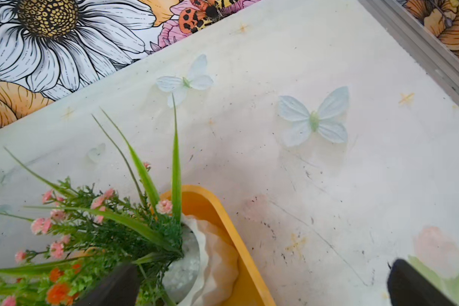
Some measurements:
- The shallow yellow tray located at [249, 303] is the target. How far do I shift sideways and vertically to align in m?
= 0.012 to the left, then 0.184 down
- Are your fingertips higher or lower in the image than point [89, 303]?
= higher
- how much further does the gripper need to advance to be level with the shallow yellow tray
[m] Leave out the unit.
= 0.099
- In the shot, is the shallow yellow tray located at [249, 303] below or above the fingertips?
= below
